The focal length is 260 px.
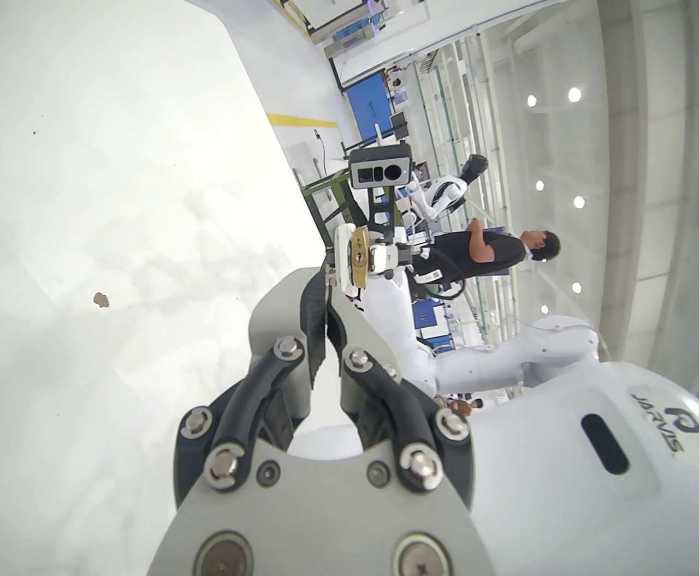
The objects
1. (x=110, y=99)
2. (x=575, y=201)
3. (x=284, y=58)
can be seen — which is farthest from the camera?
(x=575, y=201)

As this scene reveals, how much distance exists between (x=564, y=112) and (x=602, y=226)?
1880 millimetres

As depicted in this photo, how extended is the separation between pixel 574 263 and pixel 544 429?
19.653 ft

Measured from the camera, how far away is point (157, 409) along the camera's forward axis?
24.2cm

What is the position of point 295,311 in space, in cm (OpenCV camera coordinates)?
(-1.3, 0.8, 9.7)

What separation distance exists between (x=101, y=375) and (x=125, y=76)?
0.335 meters

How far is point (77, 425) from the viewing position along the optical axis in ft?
0.594

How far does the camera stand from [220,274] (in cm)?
36.4

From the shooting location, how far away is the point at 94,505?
0.574ft

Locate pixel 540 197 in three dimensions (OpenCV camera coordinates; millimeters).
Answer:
(3896, -1734, 4653)

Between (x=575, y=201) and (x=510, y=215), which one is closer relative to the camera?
(x=575, y=201)

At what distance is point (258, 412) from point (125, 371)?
0.747 feet

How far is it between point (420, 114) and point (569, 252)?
3.812 metres

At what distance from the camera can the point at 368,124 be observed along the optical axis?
15.448ft

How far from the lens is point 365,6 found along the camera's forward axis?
12.008 feet

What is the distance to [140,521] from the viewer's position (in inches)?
7.92

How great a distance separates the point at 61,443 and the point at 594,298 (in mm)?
6530

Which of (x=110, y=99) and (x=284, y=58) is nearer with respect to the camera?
(x=110, y=99)

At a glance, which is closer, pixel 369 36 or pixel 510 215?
pixel 369 36

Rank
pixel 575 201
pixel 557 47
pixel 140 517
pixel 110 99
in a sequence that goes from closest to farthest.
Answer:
pixel 140 517, pixel 110 99, pixel 557 47, pixel 575 201

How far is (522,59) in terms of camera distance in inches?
151.87

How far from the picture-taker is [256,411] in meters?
0.072

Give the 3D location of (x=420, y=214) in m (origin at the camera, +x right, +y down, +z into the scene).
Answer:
(0.849, -0.729, 2.472)
